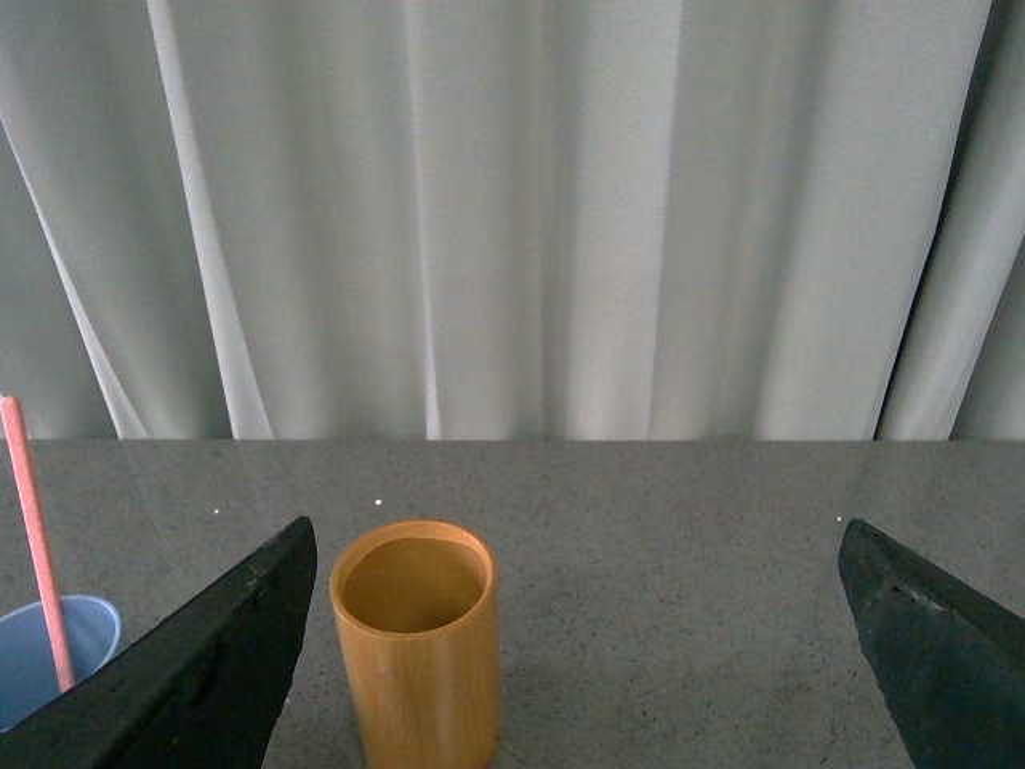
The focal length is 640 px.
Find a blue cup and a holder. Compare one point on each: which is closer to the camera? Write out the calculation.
Blue cup: pixel (44, 651), depth ≈ 33.0 cm
Holder: pixel (414, 643), depth ≈ 27.6 cm
Depths: 27.6 < 33.0
Closer to the camera: holder
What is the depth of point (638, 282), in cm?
54.6
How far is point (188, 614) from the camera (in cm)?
7.6
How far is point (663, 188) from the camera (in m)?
0.501
